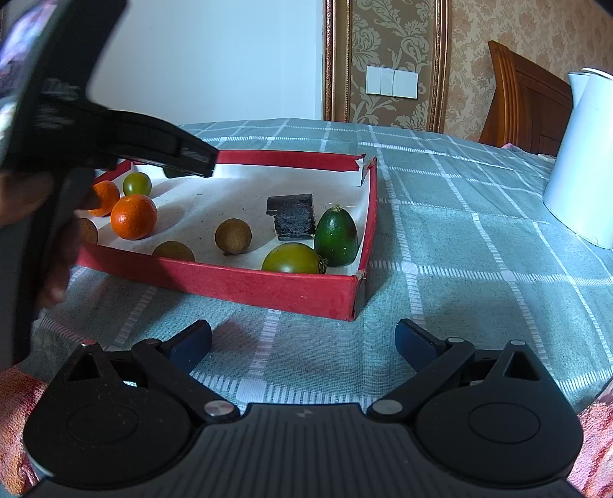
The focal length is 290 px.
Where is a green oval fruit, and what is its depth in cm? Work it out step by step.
Location: (337, 243)
Opposite edges: (329, 208), (340, 266)
Apparent span = sqrt((340 - 329)**2 + (266 - 208)**2) = 59 px
Physical span ~ 4.0 cm
Depth = focal length * physical span / apparent span = 290 * 4.0 / 59 = 19.7 cm
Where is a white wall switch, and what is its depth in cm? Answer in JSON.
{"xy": [373, 73], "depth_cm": 71.4}
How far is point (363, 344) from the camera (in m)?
0.151
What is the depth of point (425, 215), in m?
0.266
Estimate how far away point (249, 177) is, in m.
0.317
